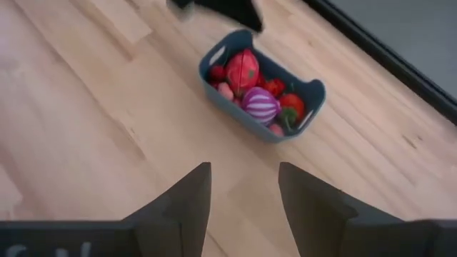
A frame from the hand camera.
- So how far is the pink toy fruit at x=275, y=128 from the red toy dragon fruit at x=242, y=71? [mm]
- 88 millimeters.
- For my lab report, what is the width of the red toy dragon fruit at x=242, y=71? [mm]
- 50 millimeters.
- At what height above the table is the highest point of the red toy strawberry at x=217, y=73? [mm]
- 38 millimeters.
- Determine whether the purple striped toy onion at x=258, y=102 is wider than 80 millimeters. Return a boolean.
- False
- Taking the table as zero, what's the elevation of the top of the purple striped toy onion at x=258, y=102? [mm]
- 54 millimeters.
